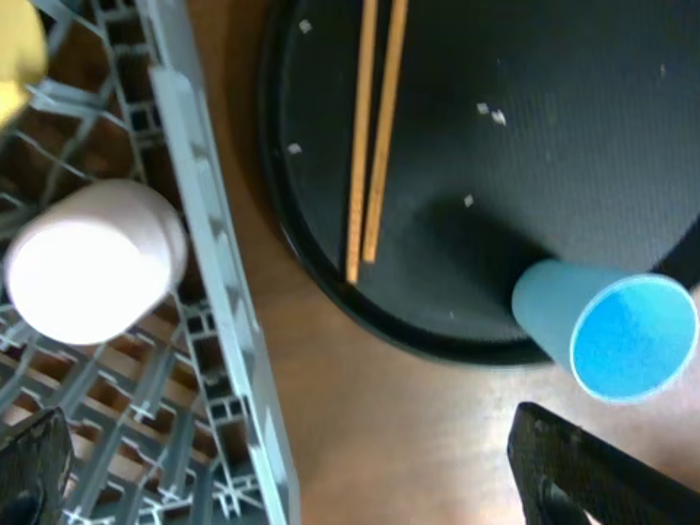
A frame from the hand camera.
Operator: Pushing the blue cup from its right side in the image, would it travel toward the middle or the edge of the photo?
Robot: The middle.
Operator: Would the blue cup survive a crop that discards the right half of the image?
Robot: No.
